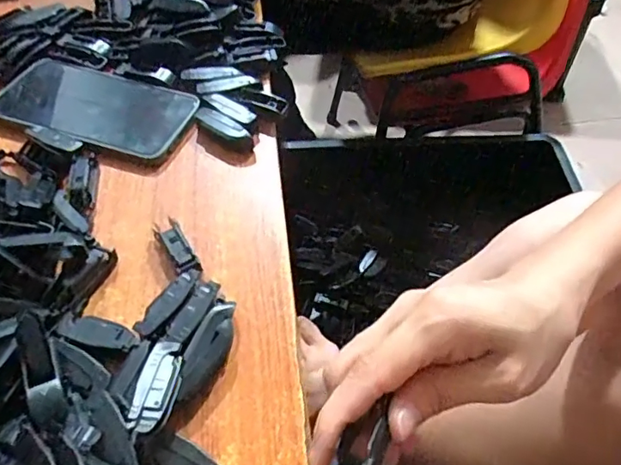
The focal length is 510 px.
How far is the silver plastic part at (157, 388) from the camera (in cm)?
26.4
